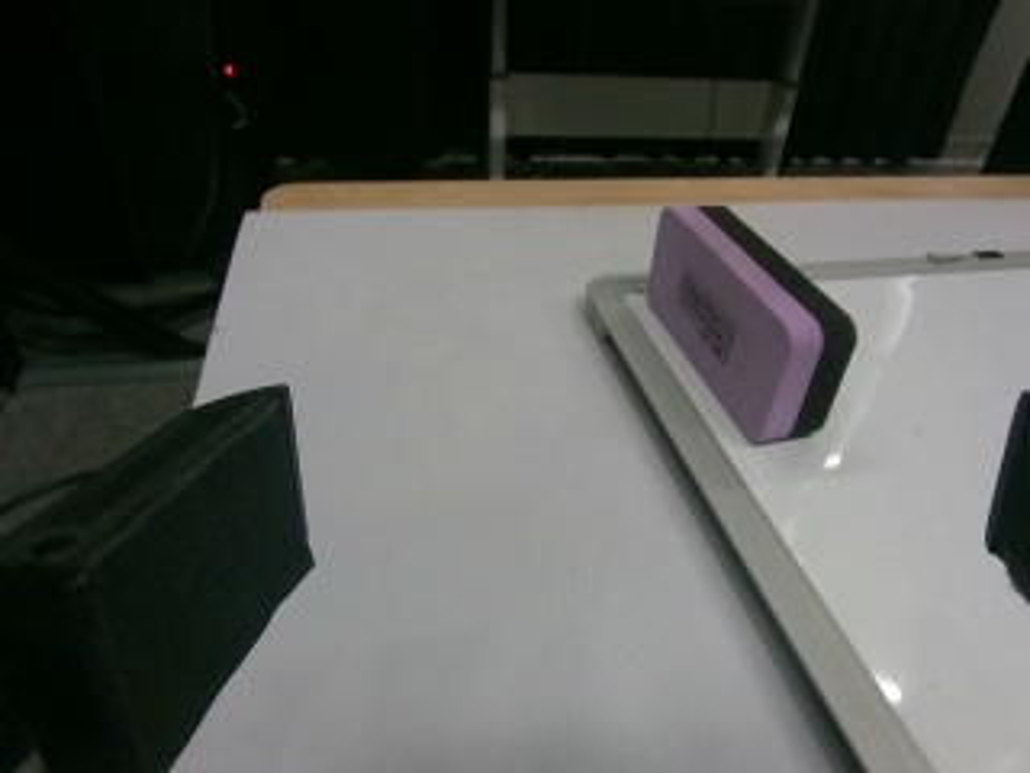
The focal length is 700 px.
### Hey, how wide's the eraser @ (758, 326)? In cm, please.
5.5 cm

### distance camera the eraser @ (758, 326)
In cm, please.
24.6 cm

